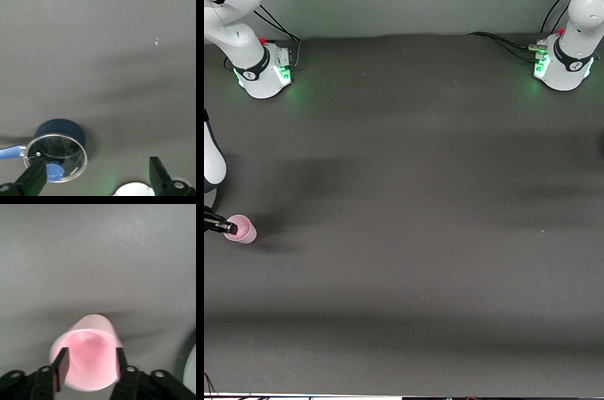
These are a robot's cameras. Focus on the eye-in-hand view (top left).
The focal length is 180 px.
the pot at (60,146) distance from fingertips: 0.342 m.
